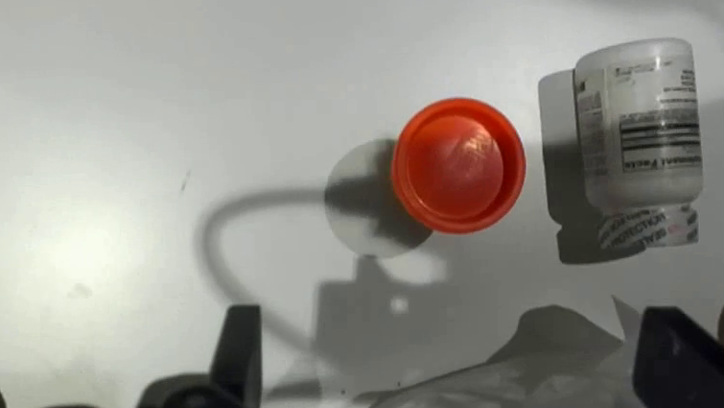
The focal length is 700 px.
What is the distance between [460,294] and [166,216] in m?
0.139

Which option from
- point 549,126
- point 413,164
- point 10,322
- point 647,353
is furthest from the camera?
point 549,126

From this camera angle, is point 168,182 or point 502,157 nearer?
point 502,157

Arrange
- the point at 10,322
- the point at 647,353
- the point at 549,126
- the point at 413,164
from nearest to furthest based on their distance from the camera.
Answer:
the point at 647,353
the point at 413,164
the point at 10,322
the point at 549,126

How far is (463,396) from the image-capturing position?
28.7 centimetres

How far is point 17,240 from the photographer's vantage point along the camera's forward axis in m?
0.300

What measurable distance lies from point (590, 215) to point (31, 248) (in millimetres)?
255

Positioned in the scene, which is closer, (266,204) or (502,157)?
(502,157)

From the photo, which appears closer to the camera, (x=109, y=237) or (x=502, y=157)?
(x=502, y=157)

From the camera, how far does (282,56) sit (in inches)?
12.50

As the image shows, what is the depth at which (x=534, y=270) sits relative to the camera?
1.092 feet

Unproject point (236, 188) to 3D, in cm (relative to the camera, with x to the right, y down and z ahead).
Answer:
(-5.7, -0.7, 31.4)

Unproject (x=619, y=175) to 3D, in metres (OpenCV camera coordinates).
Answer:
(0.106, -0.012, 0.299)

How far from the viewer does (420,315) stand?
325 mm

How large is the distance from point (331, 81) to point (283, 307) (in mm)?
105

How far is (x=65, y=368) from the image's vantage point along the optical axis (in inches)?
11.89

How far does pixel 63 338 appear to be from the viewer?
302 millimetres

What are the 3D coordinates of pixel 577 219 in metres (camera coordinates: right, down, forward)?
(0.101, 0.007, 0.336)

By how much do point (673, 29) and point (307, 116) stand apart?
0.579ft

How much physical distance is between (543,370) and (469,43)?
149 mm

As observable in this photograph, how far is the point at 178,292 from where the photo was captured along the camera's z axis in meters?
0.310

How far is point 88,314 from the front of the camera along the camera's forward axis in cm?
30.4

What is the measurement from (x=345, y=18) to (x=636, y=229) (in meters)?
0.156
